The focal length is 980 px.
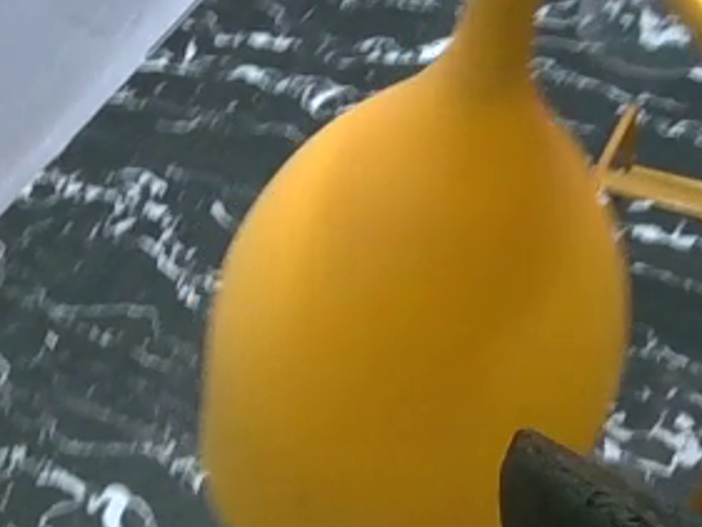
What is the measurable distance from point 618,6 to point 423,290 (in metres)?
0.498

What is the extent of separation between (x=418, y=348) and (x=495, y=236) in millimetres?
23

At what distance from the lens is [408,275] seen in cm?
16.1

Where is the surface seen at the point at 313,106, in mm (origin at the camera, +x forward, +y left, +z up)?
(595, 24, 93)

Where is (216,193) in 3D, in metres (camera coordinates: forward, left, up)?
(0.553, 0.077, 0.039)

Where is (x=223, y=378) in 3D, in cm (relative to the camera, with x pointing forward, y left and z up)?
(20.1, 2.6, -2.4)

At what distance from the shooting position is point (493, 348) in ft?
0.540

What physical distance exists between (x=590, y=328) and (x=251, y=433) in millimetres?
68

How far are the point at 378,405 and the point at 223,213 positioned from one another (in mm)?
379

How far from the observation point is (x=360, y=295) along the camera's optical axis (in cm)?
16.5

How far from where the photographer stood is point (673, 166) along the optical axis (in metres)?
0.536

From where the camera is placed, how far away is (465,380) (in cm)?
16.7

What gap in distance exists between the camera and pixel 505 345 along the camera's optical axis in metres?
0.165

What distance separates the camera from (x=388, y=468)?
7.10 inches

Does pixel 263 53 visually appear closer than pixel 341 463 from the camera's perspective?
No

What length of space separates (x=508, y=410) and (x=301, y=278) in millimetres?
42

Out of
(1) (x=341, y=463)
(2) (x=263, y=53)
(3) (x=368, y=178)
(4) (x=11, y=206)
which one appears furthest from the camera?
(2) (x=263, y=53)

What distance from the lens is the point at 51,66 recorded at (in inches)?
23.45

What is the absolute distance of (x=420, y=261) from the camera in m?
0.159

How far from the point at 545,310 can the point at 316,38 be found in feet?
1.638

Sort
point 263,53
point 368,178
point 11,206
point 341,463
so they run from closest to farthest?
point 368,178
point 341,463
point 11,206
point 263,53

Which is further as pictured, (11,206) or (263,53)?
(263,53)
